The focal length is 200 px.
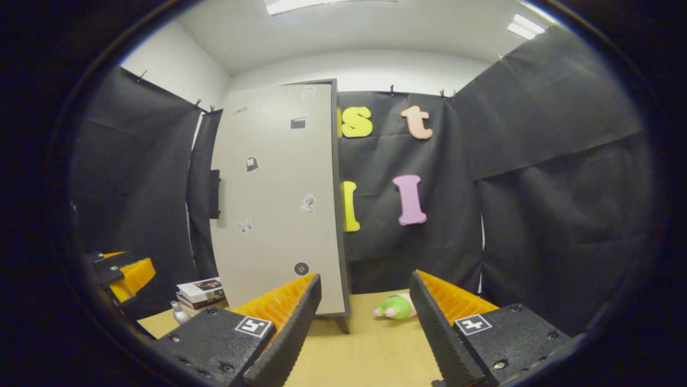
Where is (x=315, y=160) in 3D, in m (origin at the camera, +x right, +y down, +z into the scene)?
(-0.076, -0.099, 0.510)

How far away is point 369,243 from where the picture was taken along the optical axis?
3.237 ft

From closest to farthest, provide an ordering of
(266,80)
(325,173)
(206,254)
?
(325,173)
(206,254)
(266,80)

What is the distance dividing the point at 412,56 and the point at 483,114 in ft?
3.15

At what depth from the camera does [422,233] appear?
0.96 meters

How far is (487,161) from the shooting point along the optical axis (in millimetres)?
829

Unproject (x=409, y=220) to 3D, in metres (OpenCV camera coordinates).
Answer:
(0.346, 0.160, 0.977)

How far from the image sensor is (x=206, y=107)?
3.486ft

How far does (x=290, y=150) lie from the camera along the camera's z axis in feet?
1.67

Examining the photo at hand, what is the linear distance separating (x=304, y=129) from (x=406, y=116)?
2.648 ft

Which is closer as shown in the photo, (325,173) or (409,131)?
(325,173)

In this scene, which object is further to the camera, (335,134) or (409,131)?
(409,131)

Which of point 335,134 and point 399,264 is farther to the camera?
point 399,264

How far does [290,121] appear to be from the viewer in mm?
520

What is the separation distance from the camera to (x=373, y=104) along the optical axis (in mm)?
1112

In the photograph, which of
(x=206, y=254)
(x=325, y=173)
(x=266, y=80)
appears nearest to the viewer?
(x=325, y=173)

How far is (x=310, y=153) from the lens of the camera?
1.678ft

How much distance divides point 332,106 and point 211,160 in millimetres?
884

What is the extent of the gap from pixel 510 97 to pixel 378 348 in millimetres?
1302

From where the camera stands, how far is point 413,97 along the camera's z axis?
1.09 metres

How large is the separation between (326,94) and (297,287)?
60.1 cm

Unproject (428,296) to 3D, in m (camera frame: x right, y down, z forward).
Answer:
(0.052, 0.074, 0.099)

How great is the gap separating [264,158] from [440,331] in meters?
0.54
